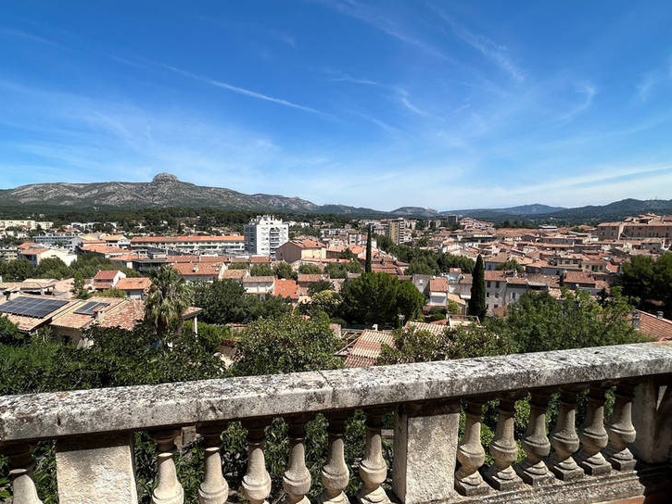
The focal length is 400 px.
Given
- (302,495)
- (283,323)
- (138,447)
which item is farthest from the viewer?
(283,323)

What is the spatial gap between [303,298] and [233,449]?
1826 inches

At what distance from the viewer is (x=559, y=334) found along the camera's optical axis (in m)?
14.8

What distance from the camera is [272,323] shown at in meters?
18.7

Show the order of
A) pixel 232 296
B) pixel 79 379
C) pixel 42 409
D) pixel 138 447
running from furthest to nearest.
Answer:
pixel 232 296 > pixel 79 379 > pixel 138 447 > pixel 42 409

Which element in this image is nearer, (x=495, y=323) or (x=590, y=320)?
(x=590, y=320)

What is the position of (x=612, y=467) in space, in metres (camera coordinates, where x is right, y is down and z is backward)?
(1.71, 1.39, -2.74)

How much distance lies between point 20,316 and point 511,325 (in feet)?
90.5

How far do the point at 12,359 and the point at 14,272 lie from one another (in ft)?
213

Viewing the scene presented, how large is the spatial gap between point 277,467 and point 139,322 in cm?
1562

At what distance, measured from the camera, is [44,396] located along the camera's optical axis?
1635 millimetres

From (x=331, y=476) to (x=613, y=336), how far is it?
15.4m

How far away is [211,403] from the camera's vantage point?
168cm

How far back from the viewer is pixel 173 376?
8007 millimetres

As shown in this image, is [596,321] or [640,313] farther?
[640,313]

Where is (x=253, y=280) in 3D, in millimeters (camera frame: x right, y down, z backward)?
(-12088, 4251, -55097)

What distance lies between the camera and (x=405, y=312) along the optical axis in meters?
39.7

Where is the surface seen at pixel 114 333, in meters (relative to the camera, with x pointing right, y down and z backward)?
(-6.67, 2.48, -10.90)

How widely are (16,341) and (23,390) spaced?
13771 mm

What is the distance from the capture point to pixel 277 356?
12.9 metres

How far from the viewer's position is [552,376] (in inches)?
93.6

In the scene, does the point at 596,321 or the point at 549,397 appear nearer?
the point at 549,397

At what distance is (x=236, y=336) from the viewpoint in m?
25.0
